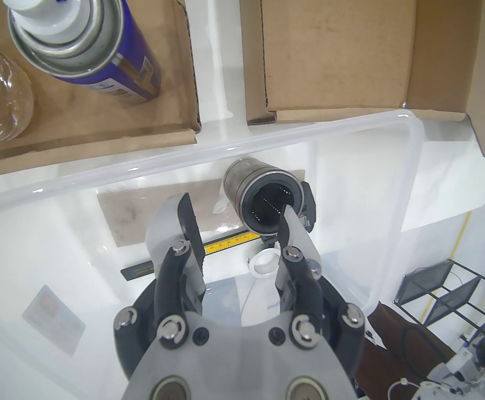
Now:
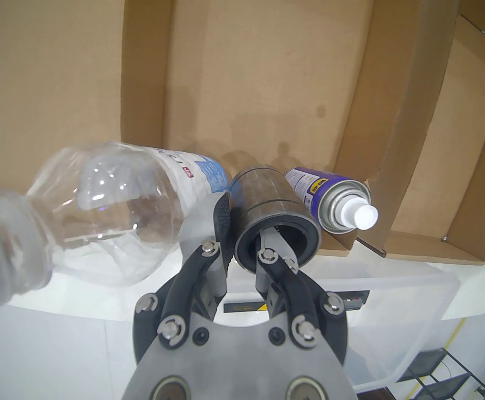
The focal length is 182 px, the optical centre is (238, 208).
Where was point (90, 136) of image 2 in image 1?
out of view
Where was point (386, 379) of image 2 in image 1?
[362, 311]
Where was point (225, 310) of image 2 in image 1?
[127, 277]
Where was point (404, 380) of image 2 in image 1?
[416, 297]
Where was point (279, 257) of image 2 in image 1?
on the gripper
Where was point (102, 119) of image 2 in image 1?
out of view
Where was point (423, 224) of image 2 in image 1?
[365, 89]
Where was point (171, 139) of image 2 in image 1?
out of view
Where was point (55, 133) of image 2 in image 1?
out of view
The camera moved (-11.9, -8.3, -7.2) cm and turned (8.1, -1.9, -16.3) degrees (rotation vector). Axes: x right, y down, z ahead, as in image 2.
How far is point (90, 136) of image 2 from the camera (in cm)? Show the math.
Match in image 1: out of view, so can't triangulate
Depth ≈ 13.0 cm
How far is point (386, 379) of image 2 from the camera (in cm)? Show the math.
Match in image 1: (362, 311)
Lens distortion: too large to triangulate
Depth ≈ 23.3 cm
